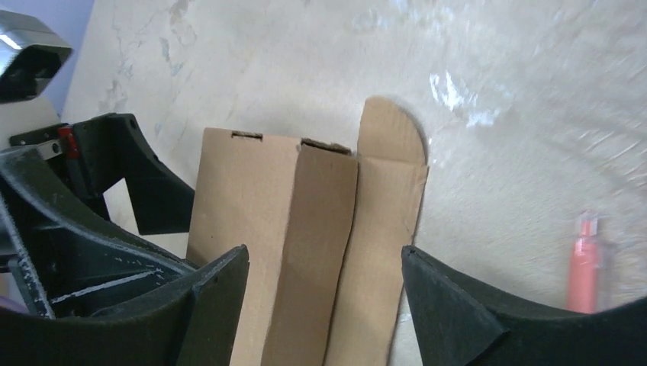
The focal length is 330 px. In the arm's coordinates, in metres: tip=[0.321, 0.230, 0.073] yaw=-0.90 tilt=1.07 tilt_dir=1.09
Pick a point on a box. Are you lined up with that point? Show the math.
Box: at (277, 184)
Spot straight below the gripper: (389, 240)
Offset right in the picture ≈ -0.040 m
Offset up in the picture ≈ 0.032 m
Picture right, in the arm's axes = (cos(yaw), sin(yaw)) = (cos(-0.90), sin(-0.90)) = (0.622, -0.783)
Picture up, in the arm's axes = (-sin(yaw), cos(yaw)) = (0.783, 0.622)
Move = offset right × picture right + offset up × picture up = -0.040 × (0.622, -0.783) + 0.032 × (0.783, 0.622) = (0.000, 0.051) m
Goal = tip + move = (0.321, 0.230) + (0.000, 0.051) = (0.321, 0.281) m
Distance to move = √(0.000² + 0.051²) = 0.051 m
Lined up (within 0.02 m)? 0.051 ≥ 0.02, so no
